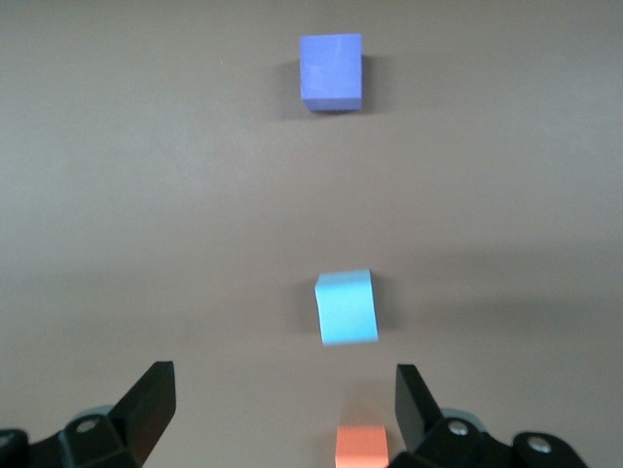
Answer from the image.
depth reading for the surface at (385,256): 44.5 centimeters
range the surface at (212,175) to the surface at (60,213): 21.0 centimeters
true distance the surface at (124,365) to the surface at (84,292): 11.0 centimeters
the surface at (127,129) depth (from camera): 45.6 centimeters
